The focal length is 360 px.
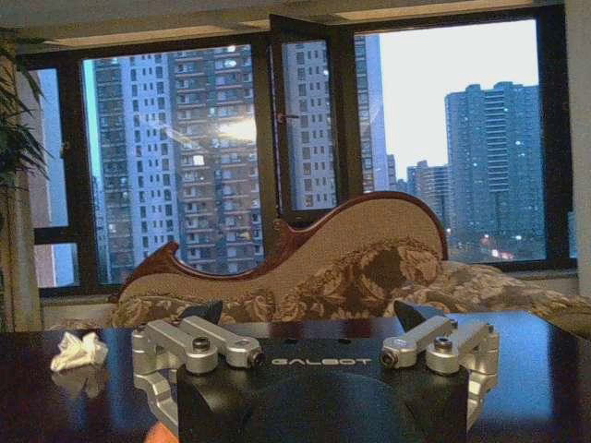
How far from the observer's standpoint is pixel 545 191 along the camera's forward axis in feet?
7.81

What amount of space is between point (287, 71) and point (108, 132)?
1.33 metres

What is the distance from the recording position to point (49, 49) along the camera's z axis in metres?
2.45

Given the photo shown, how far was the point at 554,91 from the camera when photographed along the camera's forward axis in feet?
7.65

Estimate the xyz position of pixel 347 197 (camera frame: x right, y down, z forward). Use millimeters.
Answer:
(361, -173, 2425)

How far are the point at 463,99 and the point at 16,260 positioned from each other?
310.0cm

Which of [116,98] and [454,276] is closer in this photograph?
[454,276]

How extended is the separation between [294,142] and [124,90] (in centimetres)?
126.4

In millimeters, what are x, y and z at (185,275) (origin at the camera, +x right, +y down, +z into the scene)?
(-526, 255, 1755)

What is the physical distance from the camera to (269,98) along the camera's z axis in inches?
98.31

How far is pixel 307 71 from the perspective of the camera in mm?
2407

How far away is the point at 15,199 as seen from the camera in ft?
7.41

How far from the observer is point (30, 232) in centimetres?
235.5

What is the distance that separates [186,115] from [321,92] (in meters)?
0.95

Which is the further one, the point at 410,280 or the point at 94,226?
the point at 94,226

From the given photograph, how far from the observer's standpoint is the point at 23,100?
2.38 metres

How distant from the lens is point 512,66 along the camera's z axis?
2.39m

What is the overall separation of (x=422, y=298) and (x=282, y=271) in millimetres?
775

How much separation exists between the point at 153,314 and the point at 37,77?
2103mm

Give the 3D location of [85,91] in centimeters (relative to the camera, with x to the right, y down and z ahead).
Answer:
(-146.7, -92.5, 252.9)
